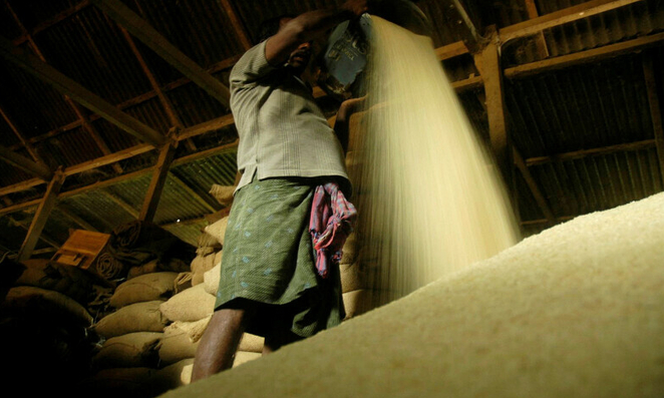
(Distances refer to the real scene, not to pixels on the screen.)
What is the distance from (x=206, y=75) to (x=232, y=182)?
2.75 metres

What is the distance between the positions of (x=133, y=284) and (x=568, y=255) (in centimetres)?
366

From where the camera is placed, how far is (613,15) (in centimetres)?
292

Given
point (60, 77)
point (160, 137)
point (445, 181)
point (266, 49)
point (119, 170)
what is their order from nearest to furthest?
point (266, 49) < point (445, 181) < point (60, 77) < point (160, 137) < point (119, 170)

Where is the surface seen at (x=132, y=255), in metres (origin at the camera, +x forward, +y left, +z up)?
(3.60, 2.04, -0.58)

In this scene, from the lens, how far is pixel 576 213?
5105 millimetres

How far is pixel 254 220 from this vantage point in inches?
54.0

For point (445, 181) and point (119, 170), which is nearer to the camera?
point (445, 181)

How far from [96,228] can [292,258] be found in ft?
25.6

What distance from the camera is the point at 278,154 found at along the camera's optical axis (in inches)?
59.4

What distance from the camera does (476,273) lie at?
2.52 feet

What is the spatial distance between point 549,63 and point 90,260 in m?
5.13

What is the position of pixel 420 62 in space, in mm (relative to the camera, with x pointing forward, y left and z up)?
(2328, -592, 909)

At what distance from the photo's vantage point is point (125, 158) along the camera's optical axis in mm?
5666

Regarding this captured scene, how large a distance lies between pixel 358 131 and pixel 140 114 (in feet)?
13.6

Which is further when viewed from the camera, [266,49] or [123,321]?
[123,321]

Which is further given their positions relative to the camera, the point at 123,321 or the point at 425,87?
the point at 123,321

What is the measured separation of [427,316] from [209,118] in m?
4.85

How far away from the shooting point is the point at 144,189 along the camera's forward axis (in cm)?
630

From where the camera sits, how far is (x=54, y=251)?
8.07 m

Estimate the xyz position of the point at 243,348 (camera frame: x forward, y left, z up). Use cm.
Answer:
(206, 52, -88)

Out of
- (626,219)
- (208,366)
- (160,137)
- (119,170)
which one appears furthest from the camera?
(119,170)

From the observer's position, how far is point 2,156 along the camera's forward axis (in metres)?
5.05
